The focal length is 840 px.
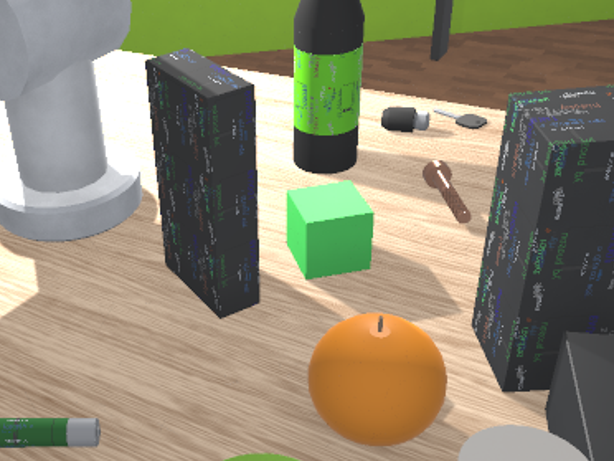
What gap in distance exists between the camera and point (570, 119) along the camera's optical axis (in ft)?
1.61

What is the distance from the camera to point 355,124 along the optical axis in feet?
2.60

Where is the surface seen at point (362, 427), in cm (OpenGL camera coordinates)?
(3.0, -11.1, -48.0)

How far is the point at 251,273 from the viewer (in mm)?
613

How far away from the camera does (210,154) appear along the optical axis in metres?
0.54

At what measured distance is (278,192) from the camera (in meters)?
0.77

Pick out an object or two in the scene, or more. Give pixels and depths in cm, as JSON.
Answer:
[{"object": "block", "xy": [329, 230], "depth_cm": 64.1}, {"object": "bottle", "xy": [329, 48], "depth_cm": 73.7}, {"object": "plug", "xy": [405, 119], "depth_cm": 85.8}]

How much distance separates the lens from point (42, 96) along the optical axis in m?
0.66

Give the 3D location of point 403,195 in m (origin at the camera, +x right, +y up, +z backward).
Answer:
(0.081, 0.030, -0.768)

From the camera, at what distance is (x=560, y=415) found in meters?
0.50

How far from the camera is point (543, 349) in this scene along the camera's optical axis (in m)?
0.54
